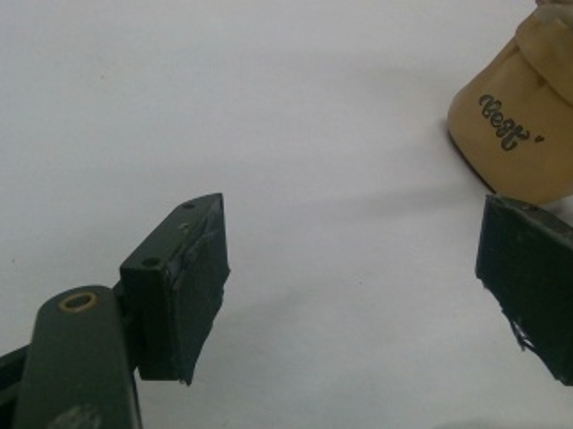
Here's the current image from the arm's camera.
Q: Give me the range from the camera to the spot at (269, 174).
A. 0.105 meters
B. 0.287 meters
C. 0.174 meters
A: C
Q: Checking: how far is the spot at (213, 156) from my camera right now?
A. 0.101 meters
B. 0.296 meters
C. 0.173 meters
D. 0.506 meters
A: C
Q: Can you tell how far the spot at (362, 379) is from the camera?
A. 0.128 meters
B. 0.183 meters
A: A
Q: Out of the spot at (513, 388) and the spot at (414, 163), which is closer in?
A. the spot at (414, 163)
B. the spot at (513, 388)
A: B
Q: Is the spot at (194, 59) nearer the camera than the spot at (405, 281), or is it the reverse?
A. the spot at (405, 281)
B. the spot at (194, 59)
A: A
